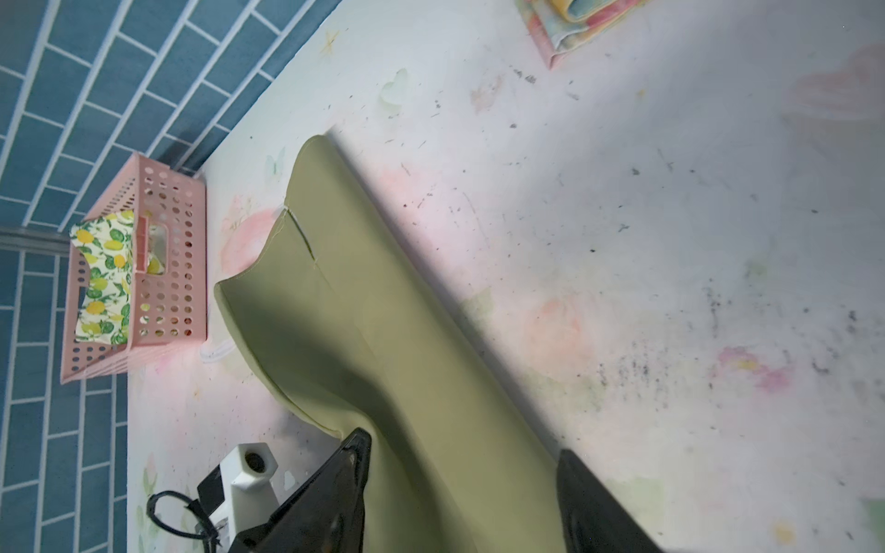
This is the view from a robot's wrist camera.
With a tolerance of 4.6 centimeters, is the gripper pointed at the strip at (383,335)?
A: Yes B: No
B
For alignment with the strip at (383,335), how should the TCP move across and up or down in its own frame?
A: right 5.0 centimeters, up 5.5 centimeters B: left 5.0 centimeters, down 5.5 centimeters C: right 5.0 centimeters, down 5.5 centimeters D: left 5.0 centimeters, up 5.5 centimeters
B
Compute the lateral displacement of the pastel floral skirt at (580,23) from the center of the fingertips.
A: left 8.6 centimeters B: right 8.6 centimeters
B
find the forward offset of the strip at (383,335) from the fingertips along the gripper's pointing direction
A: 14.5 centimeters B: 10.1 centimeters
A
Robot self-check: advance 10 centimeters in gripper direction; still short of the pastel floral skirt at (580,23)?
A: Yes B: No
A
